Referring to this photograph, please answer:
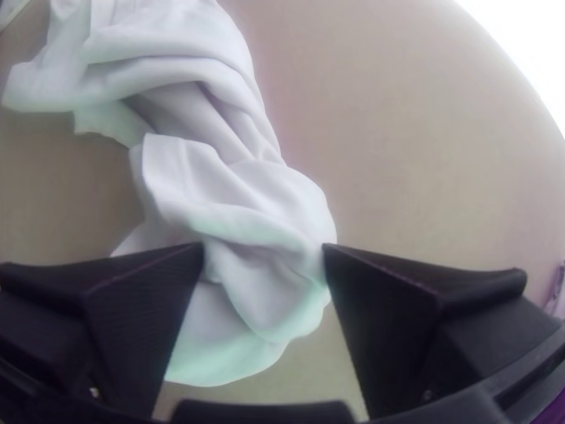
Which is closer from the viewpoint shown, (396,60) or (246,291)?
(246,291)

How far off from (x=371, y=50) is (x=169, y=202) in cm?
22.6

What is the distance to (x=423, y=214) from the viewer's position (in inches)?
8.05

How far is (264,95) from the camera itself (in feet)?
0.69

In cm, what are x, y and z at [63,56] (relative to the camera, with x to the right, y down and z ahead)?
(-24.4, -16.6, 18.7)

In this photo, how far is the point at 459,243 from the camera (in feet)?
0.66

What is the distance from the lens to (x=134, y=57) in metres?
0.15

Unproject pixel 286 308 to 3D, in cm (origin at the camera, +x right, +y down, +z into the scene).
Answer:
(0.2, 4.1, 11.0)

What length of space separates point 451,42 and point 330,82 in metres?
0.17

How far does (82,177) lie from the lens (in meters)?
0.21

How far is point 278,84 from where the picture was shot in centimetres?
21.2

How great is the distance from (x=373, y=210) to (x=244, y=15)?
0.736ft

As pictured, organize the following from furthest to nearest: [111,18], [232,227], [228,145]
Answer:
1. [111,18]
2. [228,145]
3. [232,227]

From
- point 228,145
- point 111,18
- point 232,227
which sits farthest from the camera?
point 111,18

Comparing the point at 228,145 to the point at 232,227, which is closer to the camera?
the point at 232,227

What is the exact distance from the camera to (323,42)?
0.21m

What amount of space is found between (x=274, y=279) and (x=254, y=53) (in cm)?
20.1

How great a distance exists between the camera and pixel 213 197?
11.2 centimetres

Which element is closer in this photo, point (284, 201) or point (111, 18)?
point (284, 201)

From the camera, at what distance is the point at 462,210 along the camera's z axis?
0.20 metres

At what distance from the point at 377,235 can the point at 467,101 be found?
16.9cm

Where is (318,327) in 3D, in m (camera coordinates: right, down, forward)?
(0.030, 0.093, 0.201)

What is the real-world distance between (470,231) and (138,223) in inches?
11.55
